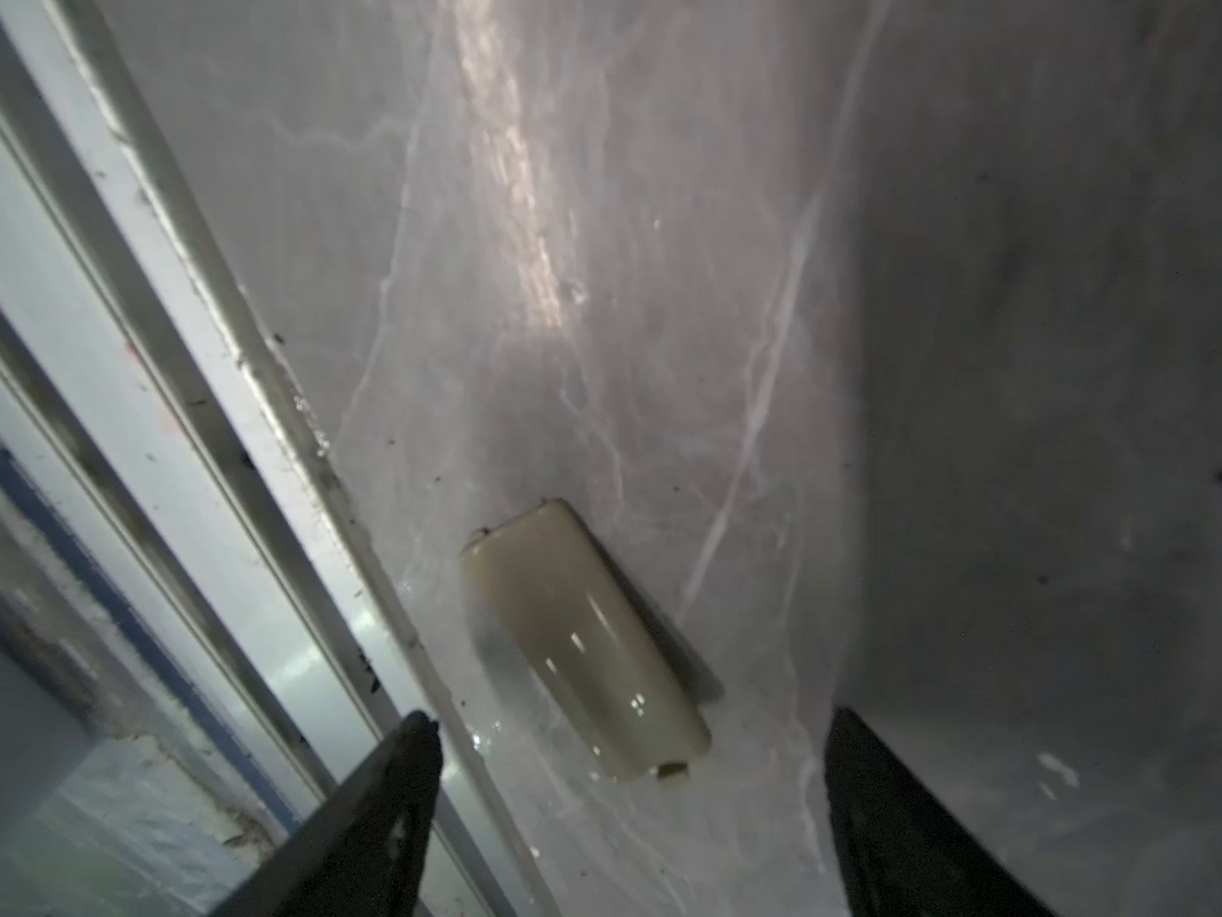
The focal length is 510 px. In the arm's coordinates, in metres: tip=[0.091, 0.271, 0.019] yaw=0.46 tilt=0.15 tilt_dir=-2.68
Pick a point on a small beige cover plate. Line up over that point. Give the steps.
Small beige cover plate: pixel (585, 639)
Going straight down, the gripper lands at: (624, 714)
Gap right in the picture ≈ -0.007 m
Gap up in the picture ≈ 0.015 m
Picture right, in the arm's axes = (cos(yaw), sin(yaw)) = (cos(0.46), sin(0.46)) = (0.896, 0.444)
Picture up, in the arm's axes = (-sin(yaw), cos(yaw)) = (-0.444, 0.896)
Move = gap right × picture right + gap up × picture up = -0.007 × (0.896, 0.444) + 0.015 × (-0.444, 0.896) = (-0.013, 0.010) m
Target = tip + move = (0.091, 0.271) + (-0.013, 0.010) = (0.078, 0.281) m
Distance to move = √((-0.013)² + 0.010²) = 0.016 m
Lined up before the move (within 0.02 m)? 0.016 < 0.02, so yes
